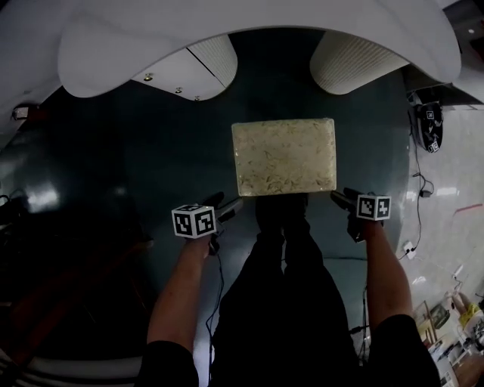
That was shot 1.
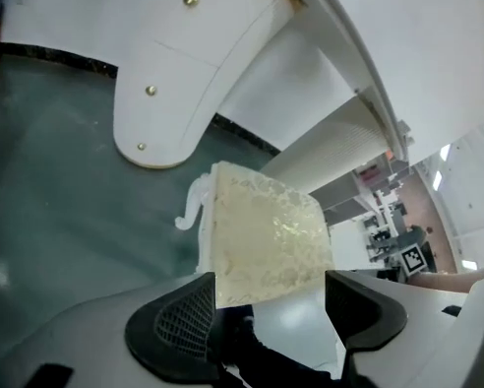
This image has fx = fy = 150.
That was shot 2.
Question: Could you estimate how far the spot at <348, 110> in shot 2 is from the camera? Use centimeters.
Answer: 43.9

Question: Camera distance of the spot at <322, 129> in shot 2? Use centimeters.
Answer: 54.8

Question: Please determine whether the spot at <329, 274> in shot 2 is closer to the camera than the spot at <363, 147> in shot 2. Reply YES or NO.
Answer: YES.

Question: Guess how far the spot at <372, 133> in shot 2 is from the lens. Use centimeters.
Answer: 41.0

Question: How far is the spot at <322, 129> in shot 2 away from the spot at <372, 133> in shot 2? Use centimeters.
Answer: 20.5

